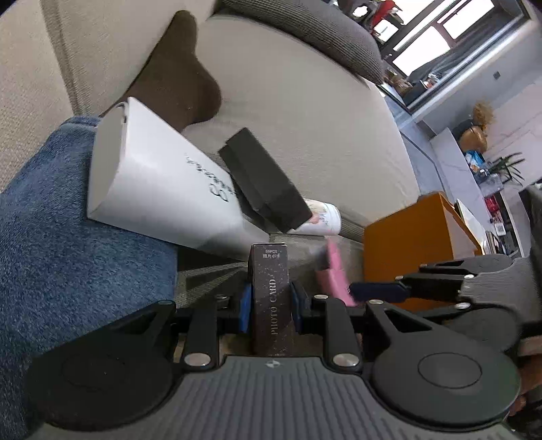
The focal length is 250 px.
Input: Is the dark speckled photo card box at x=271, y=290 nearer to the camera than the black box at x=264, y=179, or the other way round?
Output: dark speckled photo card box
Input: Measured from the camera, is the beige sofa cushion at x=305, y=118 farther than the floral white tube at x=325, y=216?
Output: yes
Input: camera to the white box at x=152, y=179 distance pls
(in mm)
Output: 98
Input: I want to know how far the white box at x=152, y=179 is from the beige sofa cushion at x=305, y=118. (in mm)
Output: 336
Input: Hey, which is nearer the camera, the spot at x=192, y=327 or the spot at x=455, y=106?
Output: spot at x=192, y=327
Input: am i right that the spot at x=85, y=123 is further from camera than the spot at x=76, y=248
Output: yes
